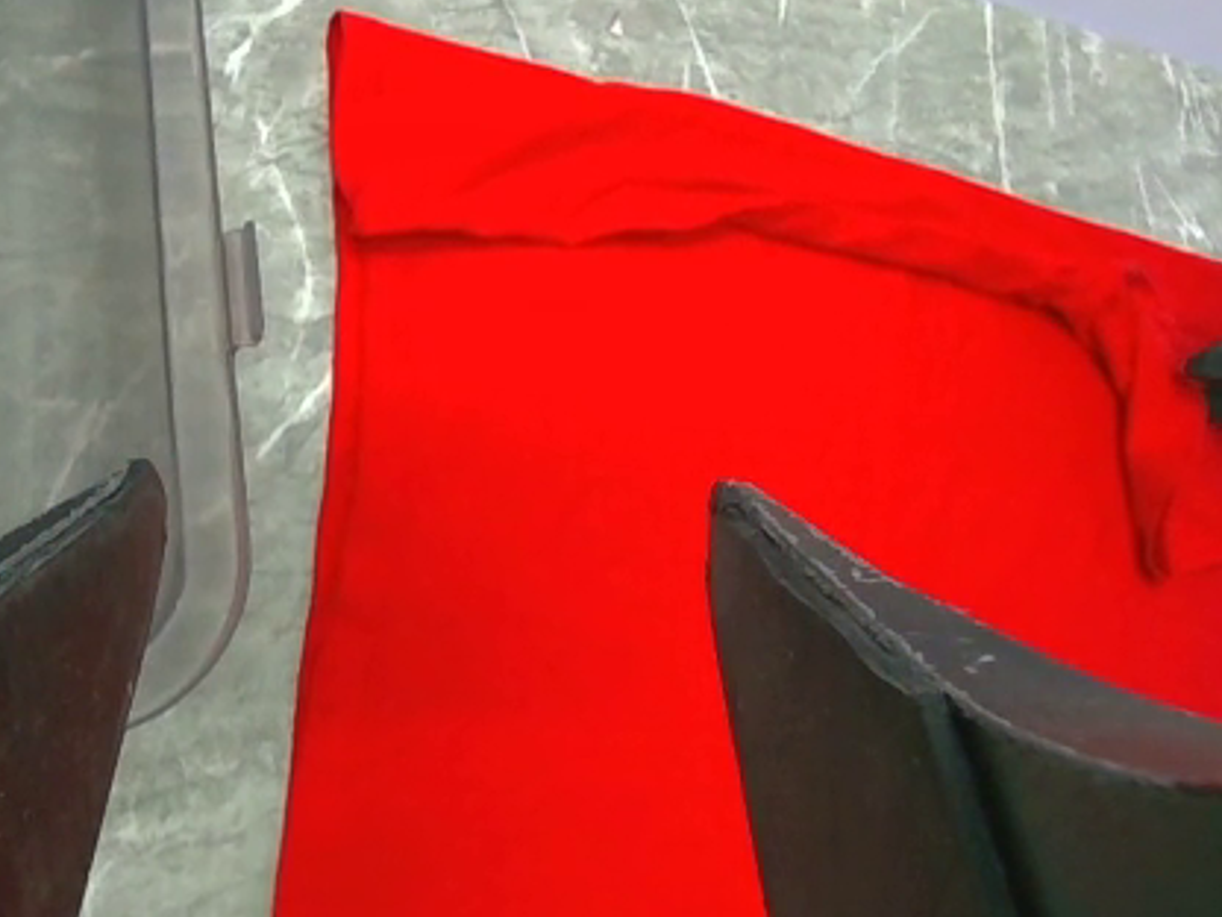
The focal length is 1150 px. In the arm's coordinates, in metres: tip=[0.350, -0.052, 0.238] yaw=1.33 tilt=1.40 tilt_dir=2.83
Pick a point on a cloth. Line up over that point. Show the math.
Cloth: at (621, 298)
Where the gripper would land: (144, 768)
Gap right in the picture ~ 0.160 m
Gap up in the picture ~ 0.197 m
Picture right, in the arm's axes = (cos(yaw), sin(yaw)) = (cos(1.33), sin(1.33)) = (0.238, 0.971)
Picture up, in the arm's axes = (-sin(yaw), cos(yaw)) = (-0.971, 0.238)
Move = gap right * picture right + gap up * picture up = 0.160 * (0.238, 0.971) + 0.197 * (-0.971, 0.238) = (-0.153, 0.202) m
New position = tip + move = (0.350, -0.052) + (-0.153, 0.202) = (0.197, 0.150) m
Distance to move = sqrt((-0.153)**2 + 0.202**2) = 0.253 m
Lined up before the move (within 0.02 m)? 0.253 >= 0.02, so no
